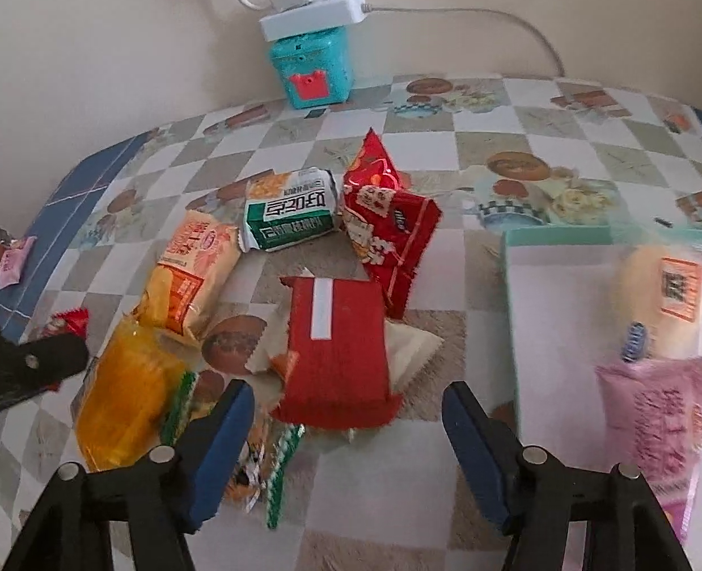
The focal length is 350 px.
### Check whether the yellow bag @ column 129, row 392 lies at a greater depth than point column 261, row 251. Return a boolean.
False

### How much more distant than the candy @ column 70, row 321 is the white power strip @ column 315, row 17? Give it in inches.
Approx. 6.5 inches.

### Along the viewing direction, how far away is the flat red packet @ column 335, row 346? Give it in inches.
Approx. 5.6 inches.

### Depth to the green-white packet @ column 291, row 215, please. Give it in inches.
Approx. 8.7 inches.

### Need depth of the orange packet @ column 194, row 261 from the camera. Give it in inches.
Approx. 8.3 inches.

### Estimate the camera's range to point column 49, row 306. Give it in inches.
Approx. 11.0 inches.

### How far from the camera would you say the red bag @ column 384, row 227 is? Give it in inches.
Approx. 6.7 inches.

